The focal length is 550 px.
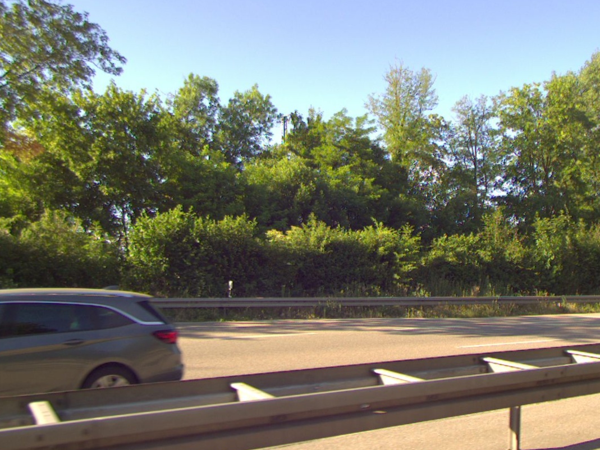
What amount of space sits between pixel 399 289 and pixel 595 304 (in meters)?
10.8

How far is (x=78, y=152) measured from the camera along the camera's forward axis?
2899cm

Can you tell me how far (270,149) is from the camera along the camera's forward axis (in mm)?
42510

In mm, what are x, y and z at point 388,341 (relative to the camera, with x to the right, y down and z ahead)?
(2142, 2709, 13144)

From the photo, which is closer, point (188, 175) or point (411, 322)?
point (411, 322)

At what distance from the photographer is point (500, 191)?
55.1 metres

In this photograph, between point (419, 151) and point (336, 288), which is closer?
point (336, 288)

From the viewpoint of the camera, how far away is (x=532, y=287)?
27366 mm

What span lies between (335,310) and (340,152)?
28499mm

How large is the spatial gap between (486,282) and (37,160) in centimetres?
2282

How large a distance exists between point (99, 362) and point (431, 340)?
8988mm

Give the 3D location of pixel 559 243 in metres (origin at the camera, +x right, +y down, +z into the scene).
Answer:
(14.41, 0.99, 30.37)

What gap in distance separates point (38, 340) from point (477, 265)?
23060mm

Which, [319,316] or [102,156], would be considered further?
[102,156]

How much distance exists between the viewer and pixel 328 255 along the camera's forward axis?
22.7 meters

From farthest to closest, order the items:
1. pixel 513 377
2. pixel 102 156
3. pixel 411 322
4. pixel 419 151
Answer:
1. pixel 419 151
2. pixel 102 156
3. pixel 411 322
4. pixel 513 377

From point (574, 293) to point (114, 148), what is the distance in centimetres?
2410

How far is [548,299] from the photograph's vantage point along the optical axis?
25282 mm

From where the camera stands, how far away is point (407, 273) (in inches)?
953

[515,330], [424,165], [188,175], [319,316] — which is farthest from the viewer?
[424,165]

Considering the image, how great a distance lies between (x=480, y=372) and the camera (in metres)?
5.31

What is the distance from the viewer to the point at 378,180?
44.4m

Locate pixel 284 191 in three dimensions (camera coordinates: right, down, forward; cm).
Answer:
(-99, -205, 3624)
